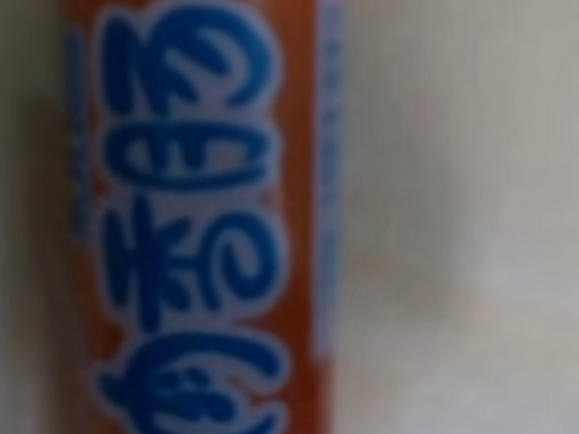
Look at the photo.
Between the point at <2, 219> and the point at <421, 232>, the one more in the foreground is the point at <2, 219>.
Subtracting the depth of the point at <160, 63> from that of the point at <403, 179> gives 4.1 centimeters.
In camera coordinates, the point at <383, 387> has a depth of 14.6 centimeters.
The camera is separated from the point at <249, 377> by 10.7 centimeters.
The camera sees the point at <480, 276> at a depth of 14.8 centimeters.
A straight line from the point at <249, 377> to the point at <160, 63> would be 3.1 centimeters long.
